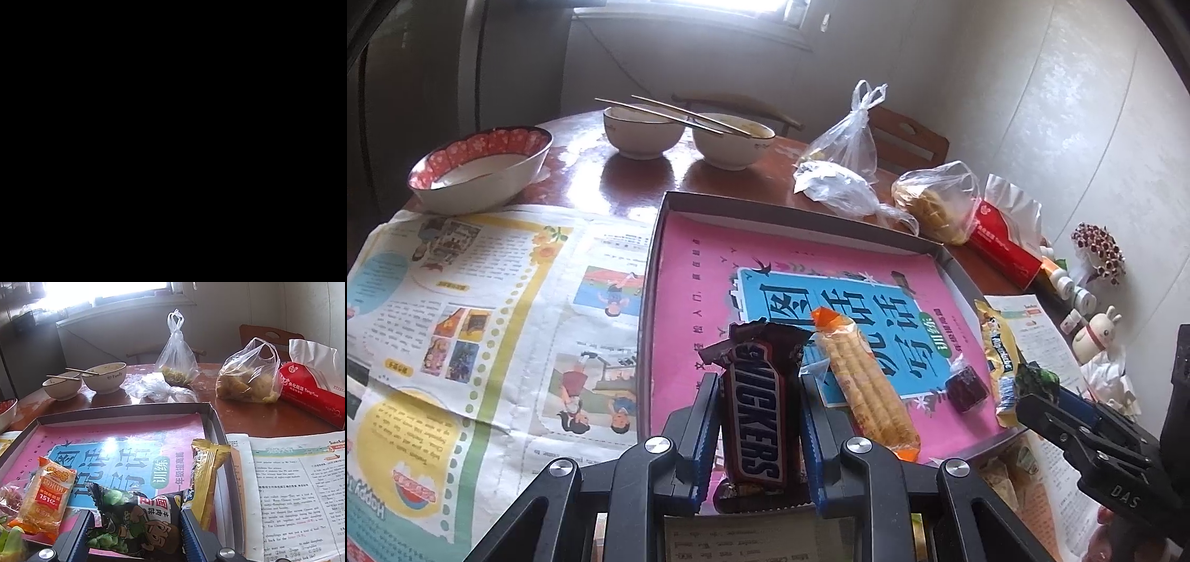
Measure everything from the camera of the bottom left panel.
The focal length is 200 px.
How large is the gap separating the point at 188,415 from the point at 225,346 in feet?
3.612

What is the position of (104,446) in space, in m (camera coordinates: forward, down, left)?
(0.264, 0.032, 0.093)

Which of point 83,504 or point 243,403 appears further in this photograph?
point 243,403

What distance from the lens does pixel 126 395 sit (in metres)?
0.461

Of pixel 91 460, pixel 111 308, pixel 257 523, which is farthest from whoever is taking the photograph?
pixel 111 308

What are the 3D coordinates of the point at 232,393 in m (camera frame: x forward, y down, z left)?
(0.398, -0.061, -0.121)

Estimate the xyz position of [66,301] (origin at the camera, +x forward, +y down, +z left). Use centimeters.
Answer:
(110.1, -89.7, 67.2)

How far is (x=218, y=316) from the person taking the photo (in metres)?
1.146

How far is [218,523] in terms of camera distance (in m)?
0.159

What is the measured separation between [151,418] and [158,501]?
0.212 meters

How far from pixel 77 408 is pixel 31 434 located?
147 mm

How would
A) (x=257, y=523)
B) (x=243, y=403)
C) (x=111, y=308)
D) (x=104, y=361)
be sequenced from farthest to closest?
(x=104, y=361)
(x=111, y=308)
(x=243, y=403)
(x=257, y=523)

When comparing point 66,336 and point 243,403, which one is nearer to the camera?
point 243,403

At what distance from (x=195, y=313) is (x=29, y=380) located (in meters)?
1.041

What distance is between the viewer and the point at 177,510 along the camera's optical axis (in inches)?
4.37

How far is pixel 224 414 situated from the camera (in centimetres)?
35.6

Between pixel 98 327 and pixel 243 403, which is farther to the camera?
pixel 98 327

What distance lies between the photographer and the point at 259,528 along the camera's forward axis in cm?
16.0

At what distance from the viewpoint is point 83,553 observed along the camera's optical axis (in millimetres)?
75

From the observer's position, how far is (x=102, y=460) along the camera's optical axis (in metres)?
0.241

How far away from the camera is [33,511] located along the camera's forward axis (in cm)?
14.2

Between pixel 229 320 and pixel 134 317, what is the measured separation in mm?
590

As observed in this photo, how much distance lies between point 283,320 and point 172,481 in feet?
4.649
